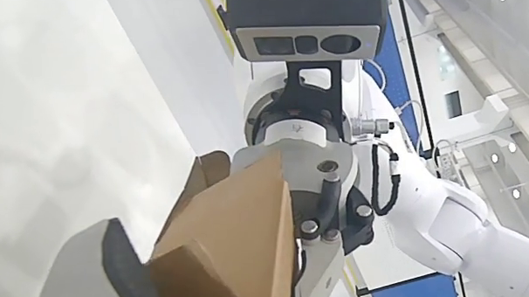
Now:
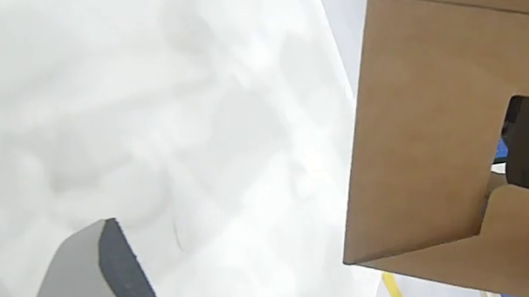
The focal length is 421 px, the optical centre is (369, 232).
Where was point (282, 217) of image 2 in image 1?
hidden
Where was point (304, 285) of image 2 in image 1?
out of view
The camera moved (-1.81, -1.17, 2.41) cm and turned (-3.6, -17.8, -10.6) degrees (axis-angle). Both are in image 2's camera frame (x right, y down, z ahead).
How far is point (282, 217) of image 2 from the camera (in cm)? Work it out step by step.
Match in image 1: hidden, so can't triangulate
Depth ≈ 39.4 cm
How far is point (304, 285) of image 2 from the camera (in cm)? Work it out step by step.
Match in image 1: out of view, so can't triangulate
Depth ≈ 42.4 cm
